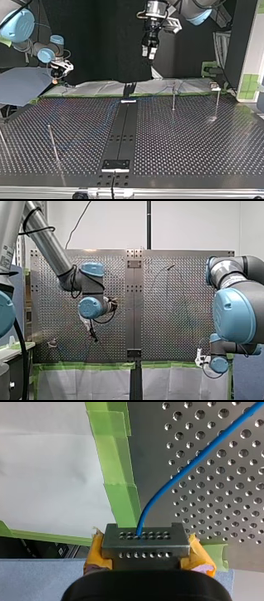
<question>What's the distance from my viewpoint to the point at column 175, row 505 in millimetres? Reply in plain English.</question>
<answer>313 millimetres, roughly.</answer>
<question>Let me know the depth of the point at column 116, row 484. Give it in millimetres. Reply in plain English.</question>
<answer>Roughly 317 millimetres from the viewpoint.</answer>
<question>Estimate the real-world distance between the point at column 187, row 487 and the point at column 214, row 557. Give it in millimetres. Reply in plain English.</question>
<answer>Roughly 116 millimetres in a straight line.</answer>
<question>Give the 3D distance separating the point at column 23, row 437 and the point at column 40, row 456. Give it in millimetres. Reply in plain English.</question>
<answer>About 29 millimetres.</answer>
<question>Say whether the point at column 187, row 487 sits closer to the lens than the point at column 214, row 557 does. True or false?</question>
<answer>true</answer>
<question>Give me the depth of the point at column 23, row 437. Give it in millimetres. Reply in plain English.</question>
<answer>Roughly 322 millimetres.</answer>
